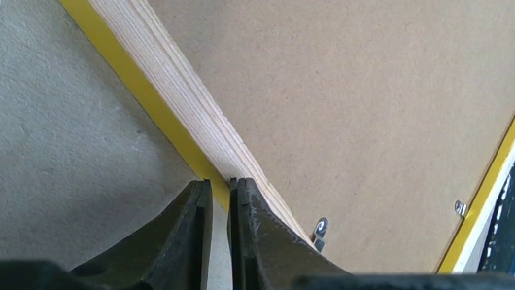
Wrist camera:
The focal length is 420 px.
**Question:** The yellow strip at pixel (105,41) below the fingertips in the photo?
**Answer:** Nope.

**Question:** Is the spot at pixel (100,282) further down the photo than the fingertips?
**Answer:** Yep.

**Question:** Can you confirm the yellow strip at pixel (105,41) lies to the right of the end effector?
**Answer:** Nope.

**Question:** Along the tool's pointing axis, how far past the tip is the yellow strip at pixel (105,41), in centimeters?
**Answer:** Approximately 2.0 cm.

